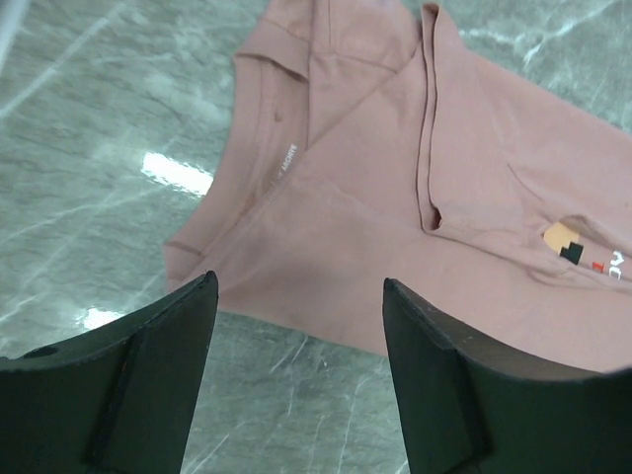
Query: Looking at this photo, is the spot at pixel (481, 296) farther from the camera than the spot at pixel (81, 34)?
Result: Yes.
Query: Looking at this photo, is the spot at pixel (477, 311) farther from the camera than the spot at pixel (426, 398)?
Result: Yes.
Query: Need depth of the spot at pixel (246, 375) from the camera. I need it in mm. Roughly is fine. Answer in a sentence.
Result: The spot at pixel (246, 375) lies at roughly 260 mm from the camera.
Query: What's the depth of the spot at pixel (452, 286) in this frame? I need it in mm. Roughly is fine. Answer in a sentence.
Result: The distance between the lens and the spot at pixel (452, 286) is 287 mm.
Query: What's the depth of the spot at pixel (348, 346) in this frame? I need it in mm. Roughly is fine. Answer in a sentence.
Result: In camera coordinates, the spot at pixel (348, 346) has a depth of 277 mm.
